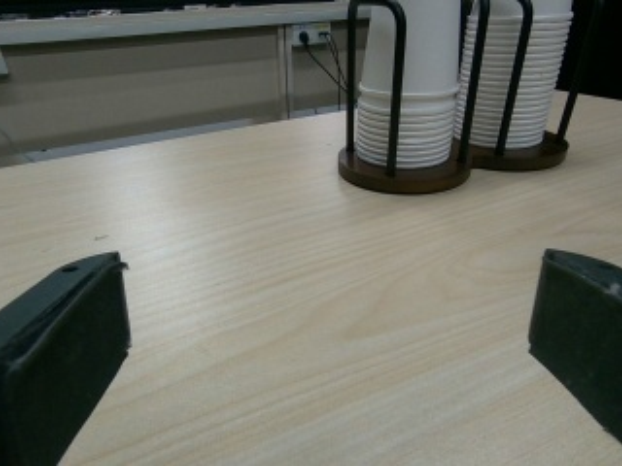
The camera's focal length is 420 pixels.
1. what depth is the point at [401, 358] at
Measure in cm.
17.3cm
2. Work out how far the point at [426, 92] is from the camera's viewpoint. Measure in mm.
299mm
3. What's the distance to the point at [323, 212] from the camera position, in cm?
28.9cm
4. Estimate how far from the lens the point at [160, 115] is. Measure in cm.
151.8cm
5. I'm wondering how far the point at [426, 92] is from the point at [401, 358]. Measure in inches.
7.9in
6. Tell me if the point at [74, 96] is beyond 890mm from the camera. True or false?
true
